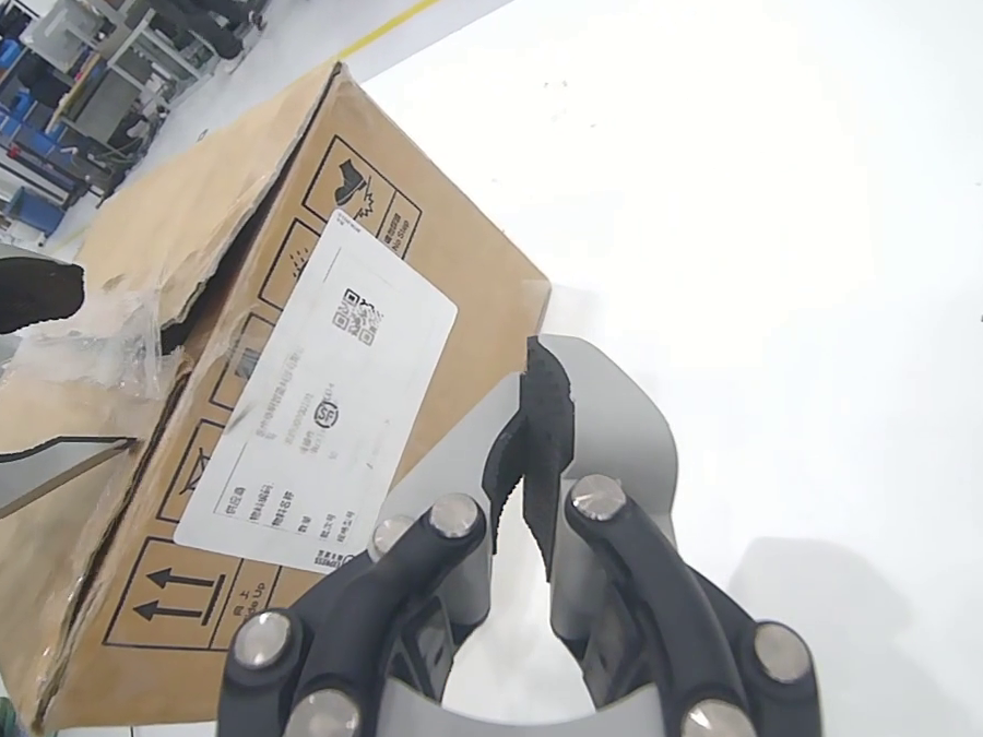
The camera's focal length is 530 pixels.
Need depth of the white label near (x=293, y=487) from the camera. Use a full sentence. The depth of the white label near (x=293, y=487) is 0.191m.
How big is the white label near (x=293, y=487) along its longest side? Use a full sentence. The longest visible dimension of the white label near (x=293, y=487) is 0.126m.
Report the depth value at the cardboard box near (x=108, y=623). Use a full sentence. From the viewpoint of this photo, the cardboard box near (x=108, y=623) is 0.147m away.
